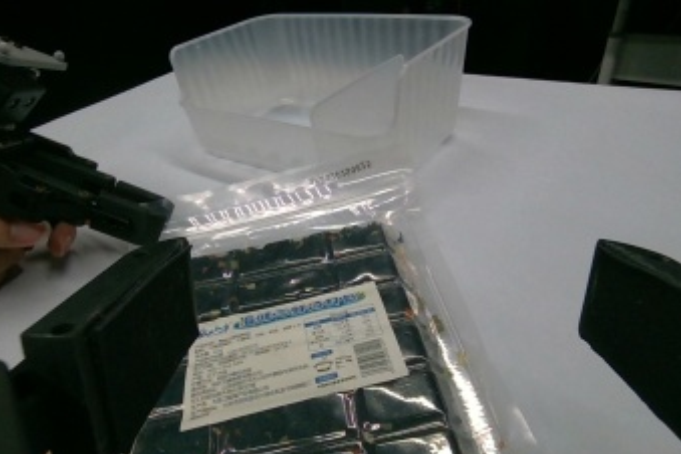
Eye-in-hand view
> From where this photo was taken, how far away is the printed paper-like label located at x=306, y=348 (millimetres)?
around 196 mm
